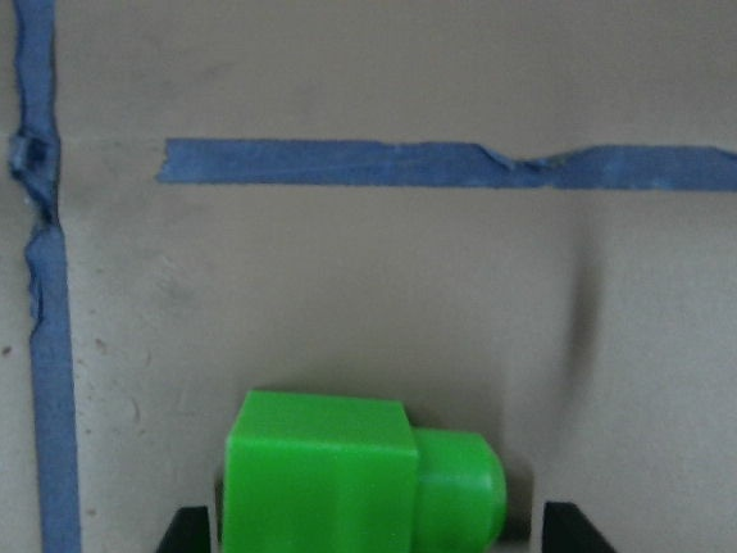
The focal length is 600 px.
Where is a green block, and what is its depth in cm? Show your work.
Location: (331, 477)
Edges: (225, 502), (503, 512)
Span in the image = sqrt((503 - 225)**2 + (512 - 502)**2) = 278 px
Physical span ~ 5.7 cm
Depth = focal length * physical span / span in the image = 600 * 5.7 / 278 = 12.3 cm
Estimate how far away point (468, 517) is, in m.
0.123
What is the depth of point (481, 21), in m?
0.132
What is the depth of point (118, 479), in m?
0.151
